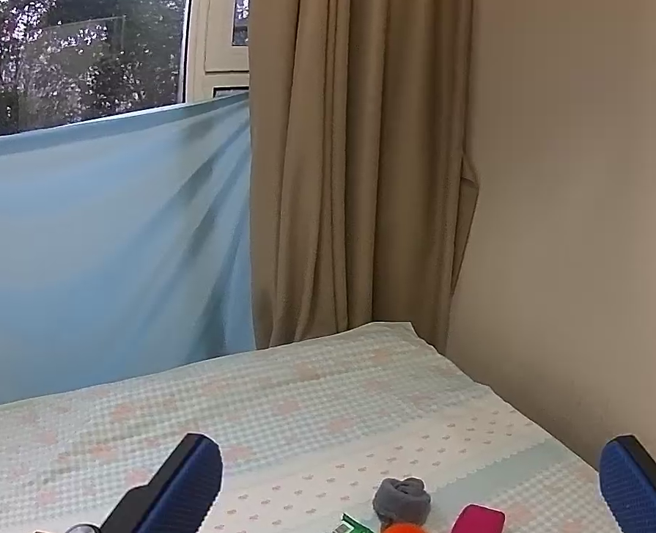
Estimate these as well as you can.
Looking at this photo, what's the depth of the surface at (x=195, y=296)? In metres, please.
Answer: 1.216
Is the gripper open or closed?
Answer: The gripper is open, with its two fingers wide apart.
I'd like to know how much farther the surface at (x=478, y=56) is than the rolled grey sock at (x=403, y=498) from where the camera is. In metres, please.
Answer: 0.412
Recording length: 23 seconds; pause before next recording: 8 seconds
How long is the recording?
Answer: 23 seconds
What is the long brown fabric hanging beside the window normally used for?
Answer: It is a curtain, normally used to cover a window to block light and give privacy.
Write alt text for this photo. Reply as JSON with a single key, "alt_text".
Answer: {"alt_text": "A gripper's view of a few small items on a patterned cloth, with a brown curtain, a light blue sheet and a window behind."}
